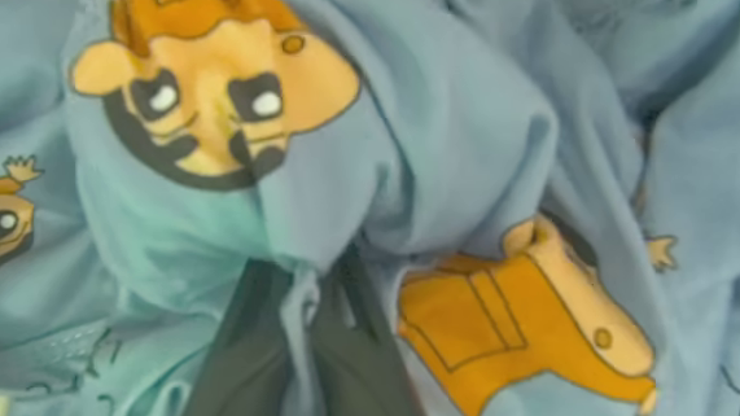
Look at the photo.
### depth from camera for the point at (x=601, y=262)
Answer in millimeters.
Around 112 mm.

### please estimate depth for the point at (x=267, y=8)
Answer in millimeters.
I'd estimate 88 mm.

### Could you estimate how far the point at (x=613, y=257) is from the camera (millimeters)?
It's roughly 111 mm from the lens.

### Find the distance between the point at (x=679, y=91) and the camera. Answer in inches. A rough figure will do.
It's 5 in away.

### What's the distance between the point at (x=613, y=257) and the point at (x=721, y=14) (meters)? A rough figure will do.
About 0.05 m.

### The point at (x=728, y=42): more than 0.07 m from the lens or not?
yes

